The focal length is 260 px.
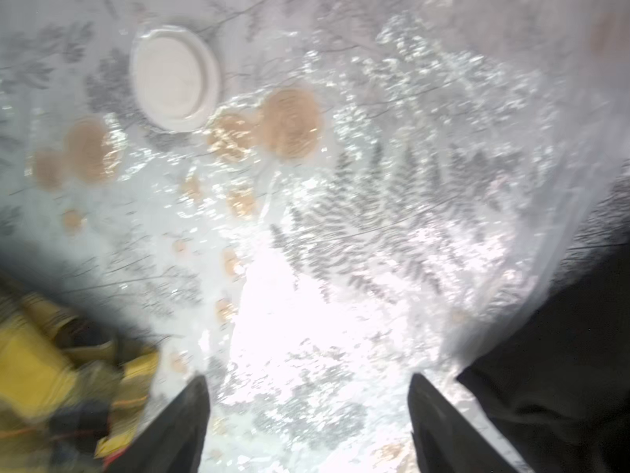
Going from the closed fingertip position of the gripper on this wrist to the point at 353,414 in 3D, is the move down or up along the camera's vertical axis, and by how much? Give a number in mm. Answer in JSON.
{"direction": "down", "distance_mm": 73}

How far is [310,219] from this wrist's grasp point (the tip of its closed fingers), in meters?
0.103

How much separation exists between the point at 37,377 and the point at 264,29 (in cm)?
24.8

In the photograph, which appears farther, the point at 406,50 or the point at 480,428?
the point at 480,428

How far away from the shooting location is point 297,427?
206 millimetres

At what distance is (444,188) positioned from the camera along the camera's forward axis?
16.5cm

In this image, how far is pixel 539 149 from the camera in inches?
6.15

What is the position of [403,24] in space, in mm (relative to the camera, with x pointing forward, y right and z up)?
(153, 50, 112)

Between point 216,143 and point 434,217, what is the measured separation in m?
0.148

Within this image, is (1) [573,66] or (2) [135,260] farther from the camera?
(2) [135,260]

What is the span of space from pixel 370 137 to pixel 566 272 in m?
0.139

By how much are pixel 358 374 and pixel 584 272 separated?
151 millimetres

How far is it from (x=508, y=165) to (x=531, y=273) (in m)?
0.063

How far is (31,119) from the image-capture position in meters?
0.187

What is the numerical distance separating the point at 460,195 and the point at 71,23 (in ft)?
0.908

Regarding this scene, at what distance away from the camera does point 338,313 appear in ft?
0.611

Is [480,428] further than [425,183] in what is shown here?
Yes

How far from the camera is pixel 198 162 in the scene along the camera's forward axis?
17.9 centimetres

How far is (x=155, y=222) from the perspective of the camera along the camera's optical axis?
19.0cm

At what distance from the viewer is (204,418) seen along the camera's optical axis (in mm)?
89

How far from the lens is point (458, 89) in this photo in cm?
15.5

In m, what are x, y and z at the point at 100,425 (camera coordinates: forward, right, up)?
(0.184, -0.157, -0.128)

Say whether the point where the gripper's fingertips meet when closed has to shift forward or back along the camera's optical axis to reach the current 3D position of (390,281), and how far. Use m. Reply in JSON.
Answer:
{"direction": "forward", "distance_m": 0.084}

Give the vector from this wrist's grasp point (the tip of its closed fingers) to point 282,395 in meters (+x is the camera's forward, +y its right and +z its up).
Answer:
(0.108, -0.021, -0.063)

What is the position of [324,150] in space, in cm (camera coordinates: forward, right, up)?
(16.9, 0.6, 5.1)
